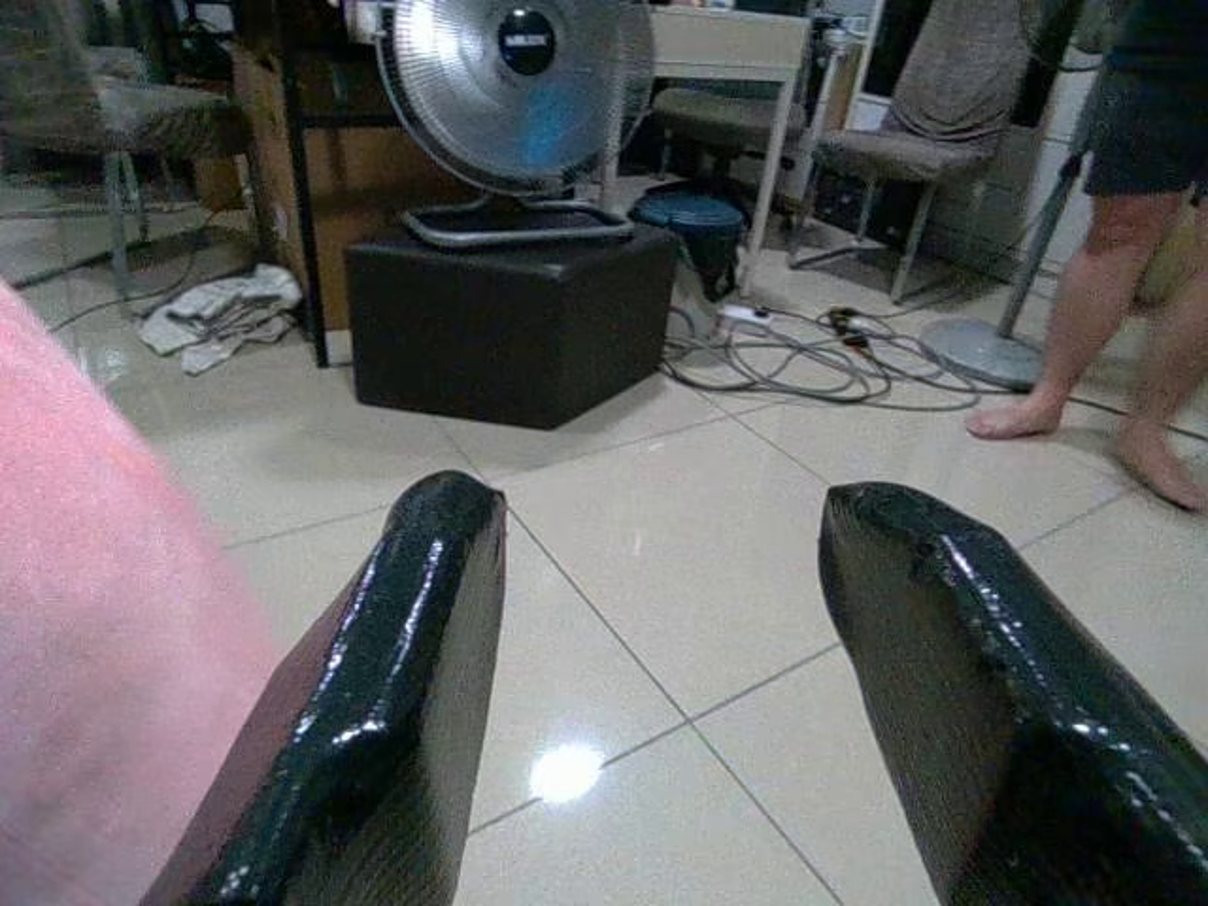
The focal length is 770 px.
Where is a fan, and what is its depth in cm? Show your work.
Pixel: (514, 85)
Endpoints: (402, 123), (638, 123)
Size in pixels = 638 - 402 = 236 px
Actual size ≈ 37.6 cm
Distance = focal length * actual size / size in pixels = 770 * 37.6 / 236 = 122.7 cm
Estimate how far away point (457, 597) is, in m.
0.07
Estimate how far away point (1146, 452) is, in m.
1.30
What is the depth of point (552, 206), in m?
1.37
